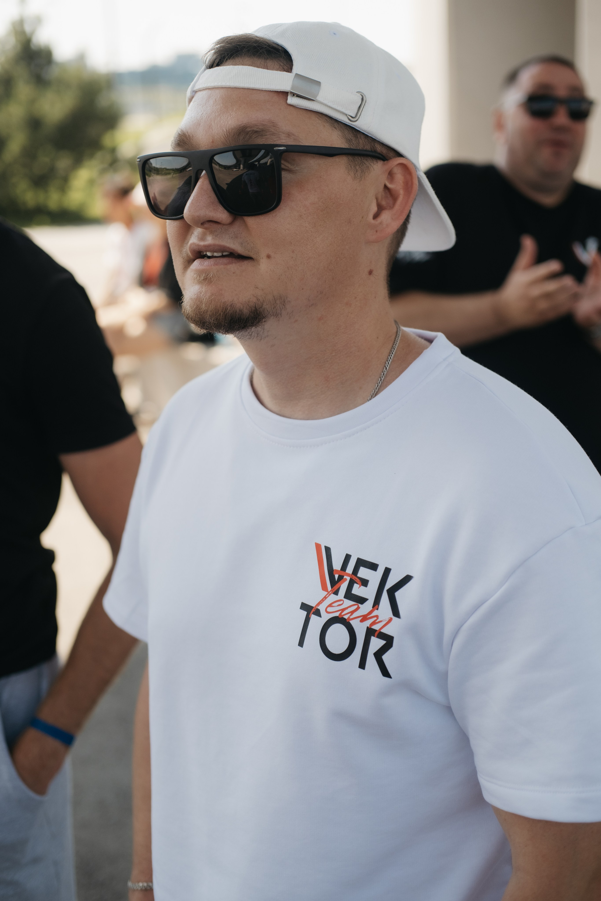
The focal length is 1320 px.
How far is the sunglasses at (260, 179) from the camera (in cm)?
99.7
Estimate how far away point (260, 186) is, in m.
0.972
